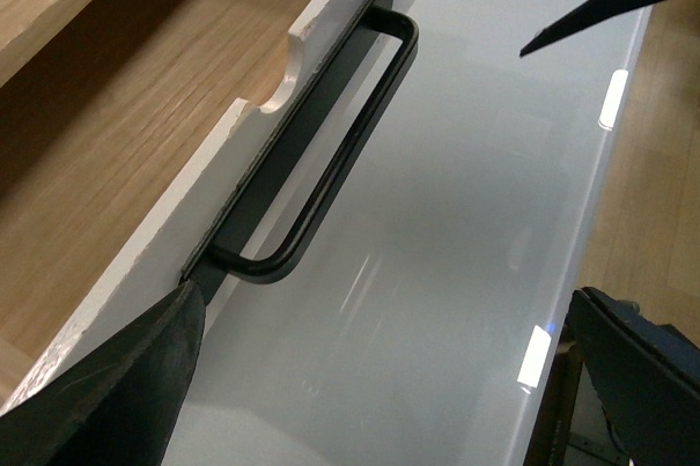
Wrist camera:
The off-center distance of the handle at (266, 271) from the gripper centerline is 38 millimetres to the left.
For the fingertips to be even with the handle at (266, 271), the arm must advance 66 millimetres.
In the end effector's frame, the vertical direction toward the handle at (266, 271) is down.
